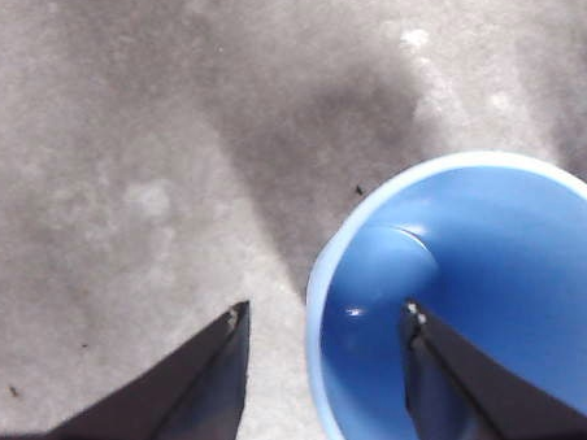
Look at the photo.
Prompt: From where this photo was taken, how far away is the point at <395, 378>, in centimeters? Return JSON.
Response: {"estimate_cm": 21.3}

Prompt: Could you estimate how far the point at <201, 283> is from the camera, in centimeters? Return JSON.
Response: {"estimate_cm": 23.0}

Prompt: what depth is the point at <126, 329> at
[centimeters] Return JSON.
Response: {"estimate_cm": 22.7}

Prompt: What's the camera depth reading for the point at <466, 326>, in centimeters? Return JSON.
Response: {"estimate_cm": 21.2}

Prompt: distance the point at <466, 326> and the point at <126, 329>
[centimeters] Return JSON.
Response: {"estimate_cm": 12.6}

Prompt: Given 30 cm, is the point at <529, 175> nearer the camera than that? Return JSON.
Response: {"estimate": true}

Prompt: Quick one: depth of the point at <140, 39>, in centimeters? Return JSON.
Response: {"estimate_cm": 23.2}

